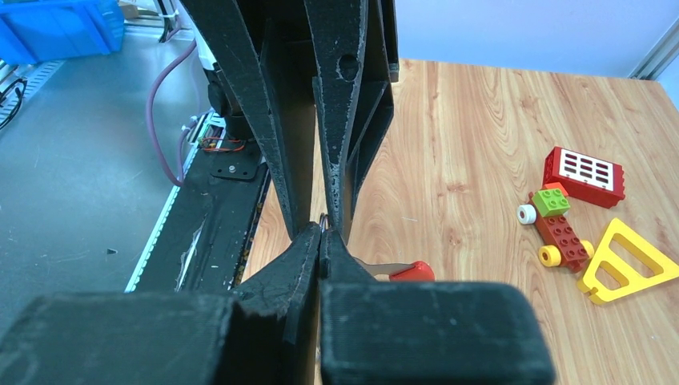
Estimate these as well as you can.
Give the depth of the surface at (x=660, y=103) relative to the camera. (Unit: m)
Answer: 0.646 m
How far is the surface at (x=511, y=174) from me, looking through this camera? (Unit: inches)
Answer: 21.4 in
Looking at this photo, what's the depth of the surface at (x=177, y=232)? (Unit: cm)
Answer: 47.2 cm
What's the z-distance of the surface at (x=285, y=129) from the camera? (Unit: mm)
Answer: 143 mm
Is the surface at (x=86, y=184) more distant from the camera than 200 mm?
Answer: Yes
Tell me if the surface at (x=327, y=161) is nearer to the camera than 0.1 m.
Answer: No
